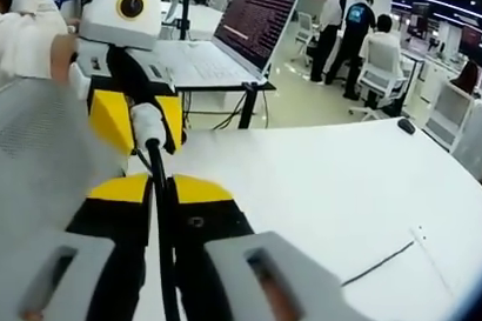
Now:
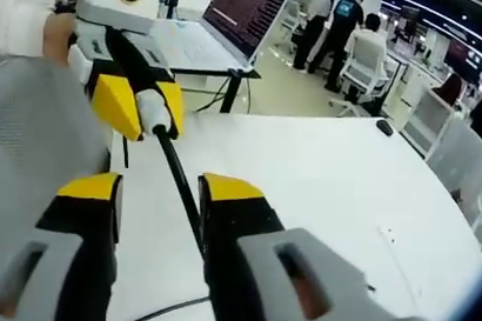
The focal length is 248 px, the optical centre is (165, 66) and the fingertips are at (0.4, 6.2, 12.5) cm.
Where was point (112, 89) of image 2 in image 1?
[105, 104]
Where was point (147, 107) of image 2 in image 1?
[141, 121]
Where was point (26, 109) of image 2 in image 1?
[35, 128]
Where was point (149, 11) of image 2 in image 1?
[151, 26]
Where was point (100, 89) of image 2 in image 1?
[95, 105]
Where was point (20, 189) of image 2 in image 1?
[30, 205]
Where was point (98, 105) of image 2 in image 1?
[95, 121]
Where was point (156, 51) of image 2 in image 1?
[159, 65]
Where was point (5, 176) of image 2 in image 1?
[13, 191]
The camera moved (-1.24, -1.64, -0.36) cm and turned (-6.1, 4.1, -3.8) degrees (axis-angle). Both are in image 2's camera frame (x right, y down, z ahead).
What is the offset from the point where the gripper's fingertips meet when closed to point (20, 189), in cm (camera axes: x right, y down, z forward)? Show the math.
Match in image 1: (30, 205)
Lens distortion: too large to triangulate
Depth by eye: about 22.5 cm
Right of the camera: about -16.8 cm
Down from the camera: about 14.3 cm
Offset = (right, down, depth) - fingertips = (-16.8, 14.3, 22.5) - (0.4, 6.2, 12.5) = (-17.2, 8.1, 10.0) cm
Between the fingers? no
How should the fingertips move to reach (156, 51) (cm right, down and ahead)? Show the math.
Match in image 1: (159, 65)
Lens distortion: small
With the camera's turn undone = (159, 65) rotated by (6.1, -4.1, 3.8) degrees = (142, 37)
Disparity in x = 142 - 156 = -14 px
Pixels from centre = 142 - 165 = -23 px
Depth = (focal length * move right - pixels from centre * move ahead) / disparity = (248 * (-1.24) - (-23) * (-0.36)) / (-14) = (-307.52 - 8.28) / (-14) = -315.8 / (-14) = 22.6 cm
Right of the camera = (x - centre x) * depth / focal length = (156 - 165) * 22.6 / 248 = -0.8 cm
Down from the camera = (y - centre y) * depth / focal length = (51 - 66) * 22.6 / 248 = -1.4 cm
Offset = (right, down, depth) - fingertips = (-0.8, -1.4, 22.6) - (0.4, 6.2, 12.5) = (-1.2, -7.6, 10.1) cm
Between the fingers? no
